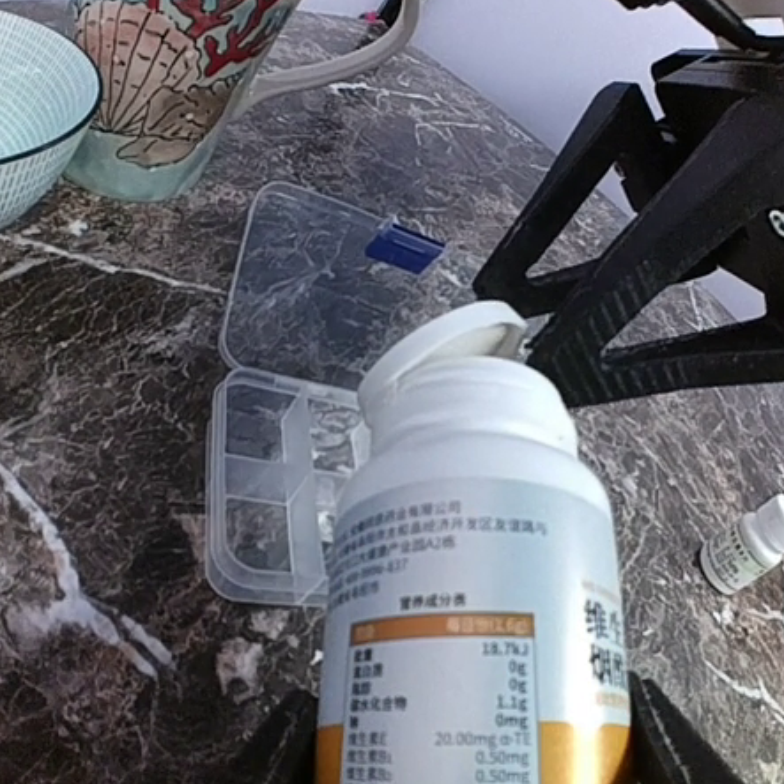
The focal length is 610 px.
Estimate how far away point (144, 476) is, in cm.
14.7
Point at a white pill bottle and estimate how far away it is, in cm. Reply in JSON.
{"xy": [476, 673], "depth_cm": 6.8}
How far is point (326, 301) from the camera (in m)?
0.239
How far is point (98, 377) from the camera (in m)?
0.156
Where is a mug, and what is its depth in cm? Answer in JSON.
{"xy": [177, 38], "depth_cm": 15.9}
